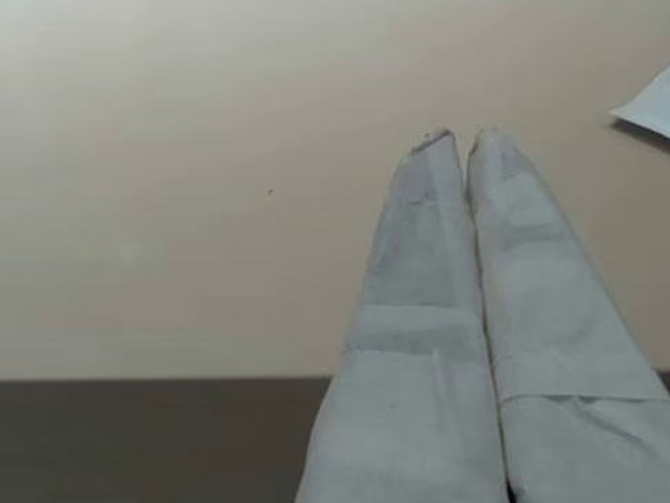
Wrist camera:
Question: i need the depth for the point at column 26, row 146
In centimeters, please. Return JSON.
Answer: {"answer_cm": 40.0}

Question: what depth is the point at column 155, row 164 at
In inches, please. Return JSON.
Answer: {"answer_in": 15.3}

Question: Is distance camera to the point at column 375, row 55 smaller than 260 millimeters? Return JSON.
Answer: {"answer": false}

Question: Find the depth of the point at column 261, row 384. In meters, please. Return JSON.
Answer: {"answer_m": 0.308}

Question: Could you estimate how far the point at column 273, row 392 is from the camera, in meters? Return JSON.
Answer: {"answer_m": 0.311}

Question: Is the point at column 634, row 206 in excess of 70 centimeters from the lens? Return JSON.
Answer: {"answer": false}

